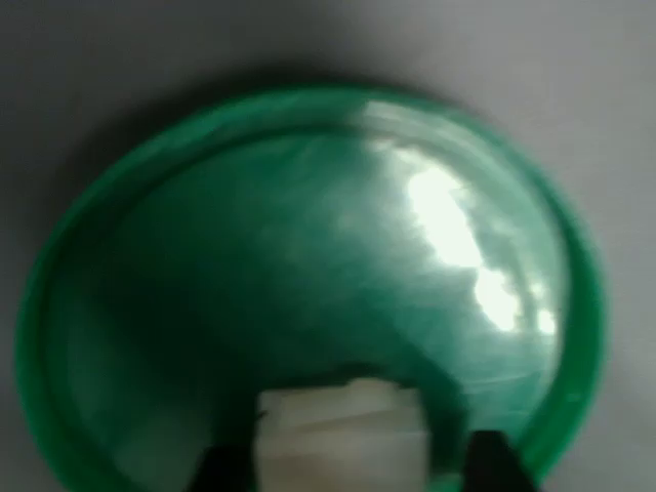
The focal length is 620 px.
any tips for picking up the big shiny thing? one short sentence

grip it gently by its raised rim so it doesn't slip.

Now determine: the spot at 96,188 or the spot at 117,470, which is farther from the camera?

the spot at 117,470

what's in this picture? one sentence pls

a blurry close-up of a shiny green round lid or shallow dish on a grey surface, with a white blocky thing and dark gripper tips at the bottom edge.

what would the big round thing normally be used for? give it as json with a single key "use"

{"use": "covering a container or holding small items"}

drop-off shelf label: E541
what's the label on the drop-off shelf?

it's E541

Estimate how far from the lens the green lid at pixel 309,267 is.

9.5 cm

Depth estimate for the point at pixel 343,432, please.

9.3 cm

